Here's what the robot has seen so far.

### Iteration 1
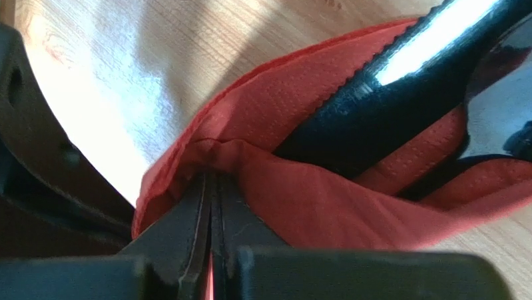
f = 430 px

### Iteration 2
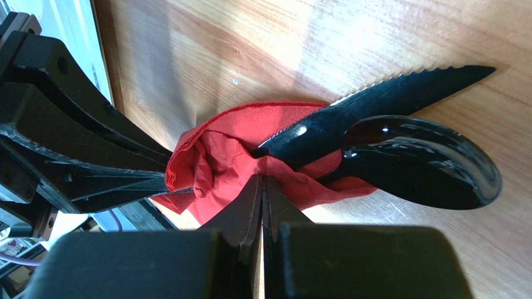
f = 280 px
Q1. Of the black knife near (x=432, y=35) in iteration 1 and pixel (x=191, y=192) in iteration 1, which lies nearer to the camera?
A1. black knife near (x=432, y=35) in iteration 1

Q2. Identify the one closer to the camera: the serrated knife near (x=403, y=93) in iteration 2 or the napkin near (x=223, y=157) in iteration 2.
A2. serrated knife

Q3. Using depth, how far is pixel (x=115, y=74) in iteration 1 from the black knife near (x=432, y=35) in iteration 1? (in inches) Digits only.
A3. 4.5

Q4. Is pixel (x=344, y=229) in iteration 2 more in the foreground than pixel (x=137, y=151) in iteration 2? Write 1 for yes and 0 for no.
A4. 1

